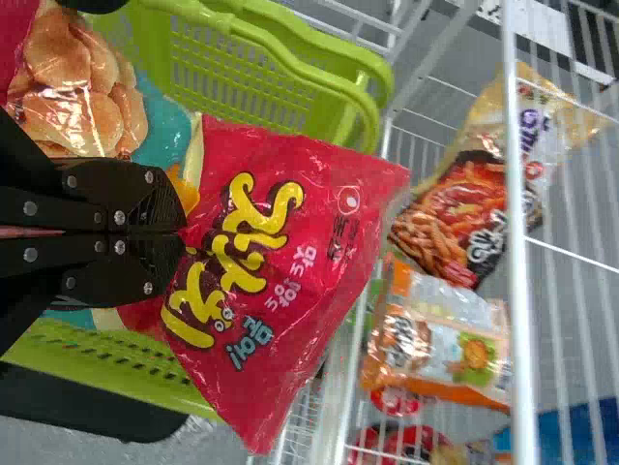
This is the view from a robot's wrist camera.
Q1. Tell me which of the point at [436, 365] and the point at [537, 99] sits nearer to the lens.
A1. The point at [436, 365].

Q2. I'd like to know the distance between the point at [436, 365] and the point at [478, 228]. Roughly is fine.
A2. Around 19 cm.

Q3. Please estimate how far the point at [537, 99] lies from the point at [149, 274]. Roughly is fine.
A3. Around 58 cm.

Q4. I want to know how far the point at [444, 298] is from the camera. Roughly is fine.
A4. Around 48 cm.

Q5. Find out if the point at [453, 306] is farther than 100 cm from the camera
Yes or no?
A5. No.

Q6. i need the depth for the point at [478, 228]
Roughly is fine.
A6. Around 52 cm.

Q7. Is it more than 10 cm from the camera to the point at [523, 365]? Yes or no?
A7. Yes.

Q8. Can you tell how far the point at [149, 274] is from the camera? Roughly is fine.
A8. Around 14 cm.

